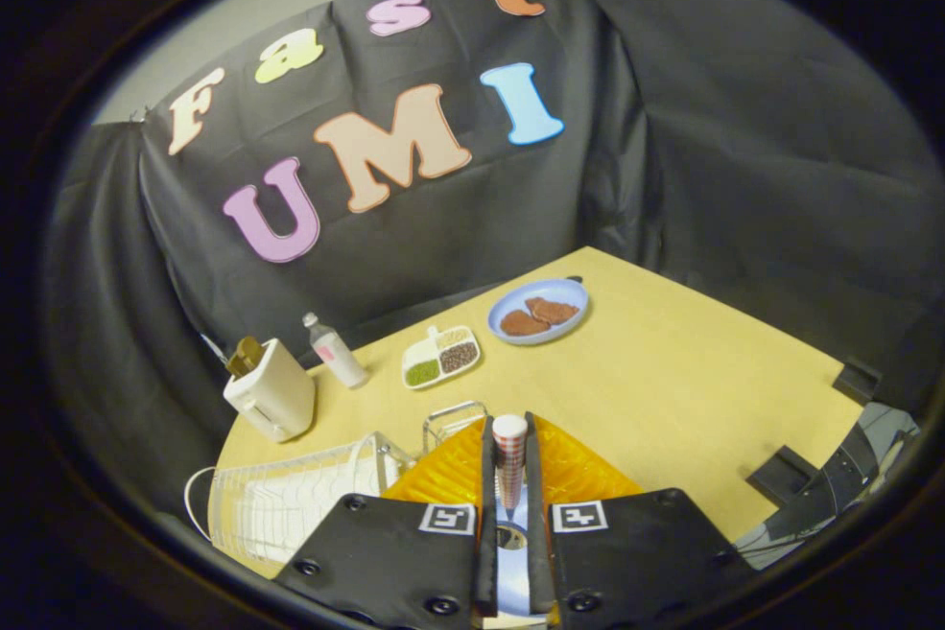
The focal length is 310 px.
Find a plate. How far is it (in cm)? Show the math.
Pixel: (558, 291)
Edges: (490, 328), (588, 295)
Apparent size = √((588 − 490)² + (328 − 295)²) = 103 px
True size ≈ 20.8 cm
Distance = focal length × true size / apparent size = 310 × 20.8 / 103 = 62.6 cm
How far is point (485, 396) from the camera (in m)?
0.47
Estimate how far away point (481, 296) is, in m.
0.79
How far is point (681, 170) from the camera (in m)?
0.77
